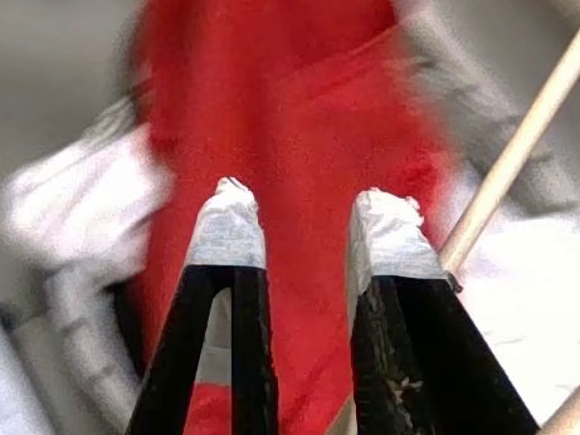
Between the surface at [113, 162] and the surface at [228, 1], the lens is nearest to the surface at [228, 1].
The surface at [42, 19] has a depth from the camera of 97.7 cm.
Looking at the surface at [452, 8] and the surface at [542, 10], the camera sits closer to the surface at [542, 10].
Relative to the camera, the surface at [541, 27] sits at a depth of 84.9 cm.
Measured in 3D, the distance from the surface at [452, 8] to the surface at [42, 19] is 48.1 cm.
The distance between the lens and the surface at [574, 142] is 89.8 cm.
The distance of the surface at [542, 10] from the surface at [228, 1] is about 52.2 cm.
